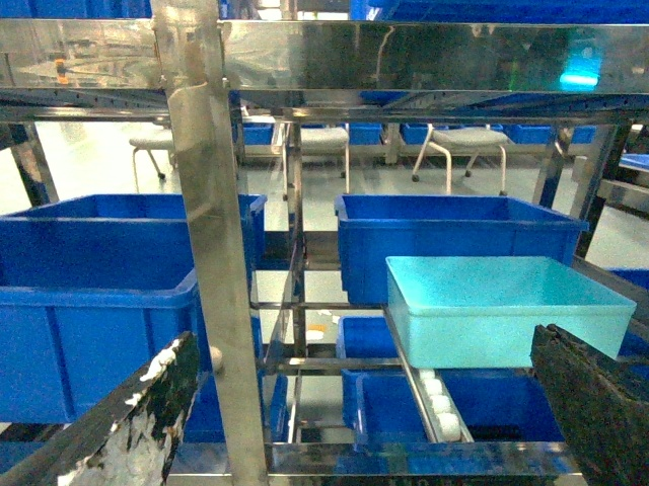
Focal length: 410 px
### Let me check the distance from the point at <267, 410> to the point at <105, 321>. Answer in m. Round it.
Close to 0.19 m.

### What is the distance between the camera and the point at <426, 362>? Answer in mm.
It's 578 mm away.

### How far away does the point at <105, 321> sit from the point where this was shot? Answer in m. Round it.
It's about 0.42 m away.

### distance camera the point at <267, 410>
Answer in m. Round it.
Depth: 0.40 m.

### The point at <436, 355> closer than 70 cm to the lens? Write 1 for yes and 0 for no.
1

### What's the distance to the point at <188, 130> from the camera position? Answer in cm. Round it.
Its depth is about 25 cm.

